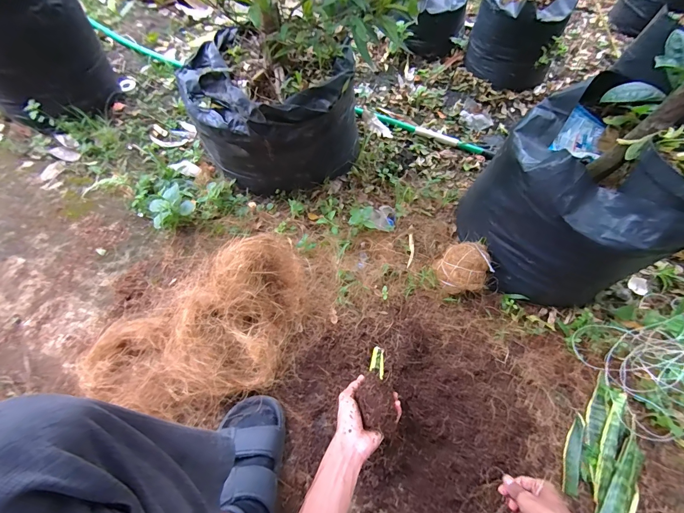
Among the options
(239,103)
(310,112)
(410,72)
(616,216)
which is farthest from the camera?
(410,72)

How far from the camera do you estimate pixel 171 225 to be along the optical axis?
0.764 metres

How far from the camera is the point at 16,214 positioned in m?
0.784

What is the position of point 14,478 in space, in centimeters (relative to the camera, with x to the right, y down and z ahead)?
(-16.2, 11.0, 16.5)

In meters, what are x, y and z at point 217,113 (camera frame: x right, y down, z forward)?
(-0.255, -0.294, 0.684)

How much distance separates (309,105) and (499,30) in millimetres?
748

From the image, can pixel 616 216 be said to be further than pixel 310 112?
No

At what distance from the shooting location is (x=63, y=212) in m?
0.791

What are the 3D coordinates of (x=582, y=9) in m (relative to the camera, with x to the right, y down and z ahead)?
(1.050, -1.079, 1.460)

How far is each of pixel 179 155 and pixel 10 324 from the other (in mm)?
519

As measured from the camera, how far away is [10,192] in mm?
811

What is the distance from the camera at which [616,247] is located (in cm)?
51.0

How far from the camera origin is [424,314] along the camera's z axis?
692 mm

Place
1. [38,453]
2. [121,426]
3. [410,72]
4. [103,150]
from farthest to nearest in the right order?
[410,72] > [103,150] > [121,426] > [38,453]

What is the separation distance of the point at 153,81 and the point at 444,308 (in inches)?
46.14

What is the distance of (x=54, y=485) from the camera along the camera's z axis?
0.176m

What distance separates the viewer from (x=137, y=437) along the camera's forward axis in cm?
26.8

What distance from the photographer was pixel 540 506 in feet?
1.343

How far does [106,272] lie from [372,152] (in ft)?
2.316

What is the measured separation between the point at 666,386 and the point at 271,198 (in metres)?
0.884

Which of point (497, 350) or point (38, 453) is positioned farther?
point (497, 350)

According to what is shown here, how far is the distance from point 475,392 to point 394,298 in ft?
0.739

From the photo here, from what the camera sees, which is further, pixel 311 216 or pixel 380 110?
pixel 380 110
